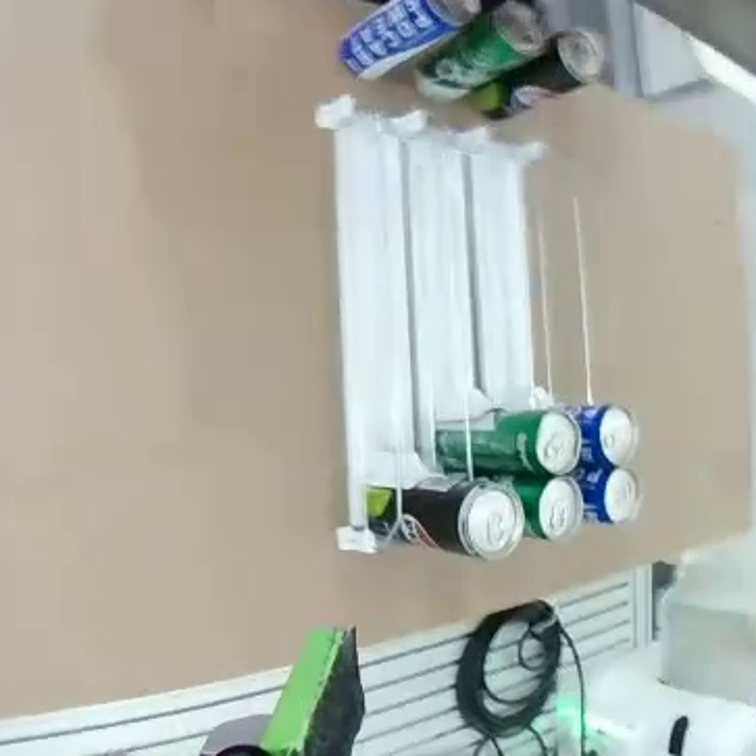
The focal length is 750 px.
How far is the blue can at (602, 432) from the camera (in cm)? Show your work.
Actual size ≈ 5.0 cm
Endpoints: (602, 405), (602, 465)
Apparent size = 465 - 405 = 60 px
Depth = focal length · actual size / apparent size = 750 · 5.0 / 60 = 62.5 cm
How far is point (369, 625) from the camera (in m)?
0.632
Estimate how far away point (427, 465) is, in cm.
66.5
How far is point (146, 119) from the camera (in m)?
0.517
